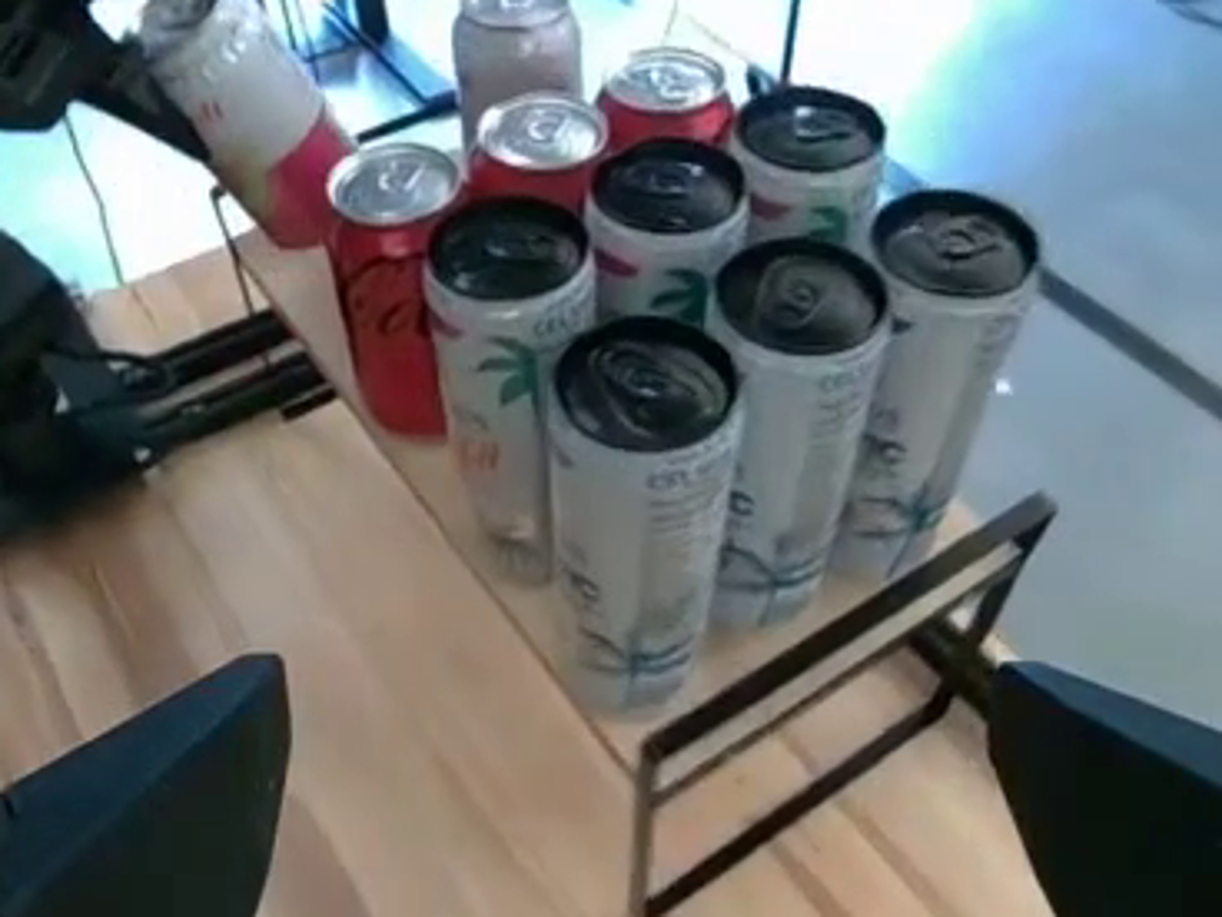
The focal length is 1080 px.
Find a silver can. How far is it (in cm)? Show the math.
Location: (519, 34)
Endpoints: (458, 65), (580, 52)
Apparent size = sqrt((580 - 458)**2 + (65 - 52)**2) = 123 px
Real size ~ 6.0 cm
Depth = focal length * real size / apparent size = 1080 * 6.0 / 123 = 52.7 cm
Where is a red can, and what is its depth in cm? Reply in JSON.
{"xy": [400, 181], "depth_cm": 43.2}
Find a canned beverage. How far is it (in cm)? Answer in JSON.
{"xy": [513, 277], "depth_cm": 34.5}
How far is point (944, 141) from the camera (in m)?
2.415
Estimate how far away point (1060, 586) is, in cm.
165.7
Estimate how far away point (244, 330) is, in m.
0.756
